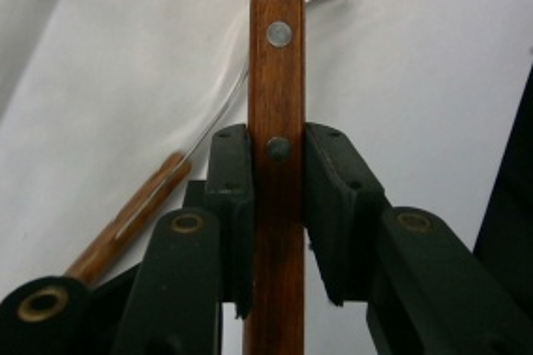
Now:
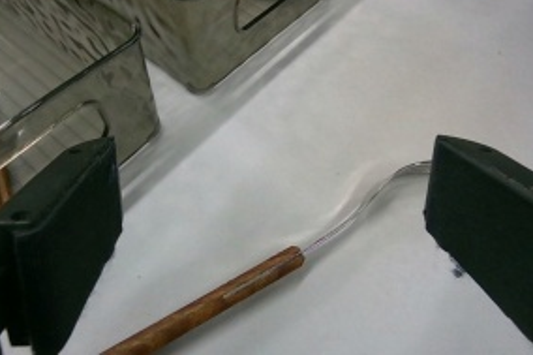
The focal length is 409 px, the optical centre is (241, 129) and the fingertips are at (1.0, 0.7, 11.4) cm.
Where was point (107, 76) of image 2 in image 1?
out of view
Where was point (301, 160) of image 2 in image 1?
[161, 34]
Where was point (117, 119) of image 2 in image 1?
out of view
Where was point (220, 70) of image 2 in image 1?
out of view
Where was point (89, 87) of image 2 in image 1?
out of view
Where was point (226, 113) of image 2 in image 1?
out of view
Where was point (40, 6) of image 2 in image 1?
out of view
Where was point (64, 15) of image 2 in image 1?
out of view
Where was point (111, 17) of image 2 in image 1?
out of view
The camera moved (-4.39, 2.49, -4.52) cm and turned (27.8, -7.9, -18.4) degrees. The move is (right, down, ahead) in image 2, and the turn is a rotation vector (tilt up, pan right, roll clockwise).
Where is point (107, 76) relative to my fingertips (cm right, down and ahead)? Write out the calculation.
Same point in image 1: out of view, so can't triangulate
Depth by eye ≈ 18.3 cm
Right of the camera = (x - centre x) * depth / focal length = (107 - 241) * 18.3 / 409 = -6.0 cm
Down from the camera = (y - centre y) * depth / focal length = (76 - 129) * 18.3 / 409 = -2.4 cm
Offset = (right, down, depth) - fingertips = (-6.0, -2.4, 18.3) - (1.0, 0.7, 11.4) = (-7.0, -3.1, 6.9) cm
Is that point where the fingertips would close? no
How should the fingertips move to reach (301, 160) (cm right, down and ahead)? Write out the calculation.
Same point in image 1: (161, 34)
Lens distortion: small
Corrected for the turn = (161, 34) rotated by (-27.8, 7.9, 18.4) degrees = (220, 222)
Parallax in x = 220 - 301 = -81 px
Pixels from centre = 220 - 241 = -21 px
Depth = (focal length * move right - pixels from centre * move ahead) / parallax = (409 * (-4.39) - (-21) * (-4.52)) / (-81) = (-1795.51 - 94.92) / (-81) = -1890.43 / (-81) = 23.3 cm
Right of the camera = (x - centre x) * depth / focal length = (301 - 241) * 23.3 / 409 = 3.4 cm
Down from the camera = (y - centre y) * depth / focal length = (160 - 129) * 23.3 / 409 = 1.8 cm
Offset = (right, down, depth) - fingertips = (3.4, 1.8, 23.3) - (1.0, 0.7, 11.4) = (2.4, 1.1, 11.9) cm
Is that point where the fingertips would close? no
